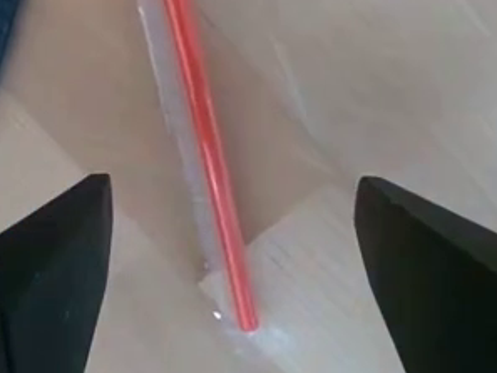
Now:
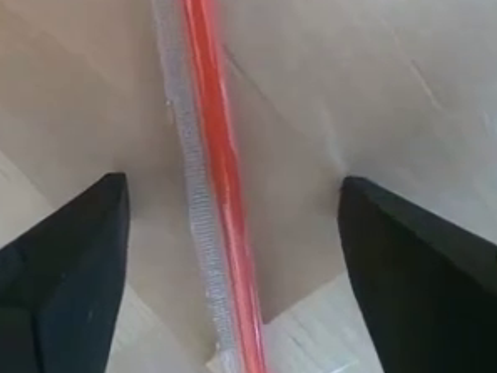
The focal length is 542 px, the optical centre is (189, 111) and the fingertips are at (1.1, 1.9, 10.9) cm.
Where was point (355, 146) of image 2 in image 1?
[310, 81]
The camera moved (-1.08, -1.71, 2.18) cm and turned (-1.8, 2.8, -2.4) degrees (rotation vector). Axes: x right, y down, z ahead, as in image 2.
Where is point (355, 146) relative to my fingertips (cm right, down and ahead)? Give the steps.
Same point in image 1: (310, 81)
Lens distortion: small
With the camera's turn undone = (310, 81) rotated by (1.8, -2.8, 2.4) degrees = (284, 69)
Shift in y = 69 - 146 = -77 px
Pixels from centre = 69 - 111 = -42 px
Depth = (focal length · move down - pixels from centre · move ahead) / shift = (542 · (-1.71) - (-42) · 2.18) / (-77) = (-926.82 - (-91.56)) / (-77) = -835.26 / (-77) = 10.8 cm
Right of the camera = (x - centre x) · depth / focal length = (355 - 189) · 10.8 / 542 = 3.3 cm
Down from the camera = (y - centre y) · depth / focal length = (146 - 111) · 10.8 / 542 = 0.7 cm
Offset = (right, down, depth) - fingertips = (3.3, 0.7, 10.8) - (1.1, 1.9, 10.9) = (2.2, -1.2, -0.1) cm
Between the fingers? maybe
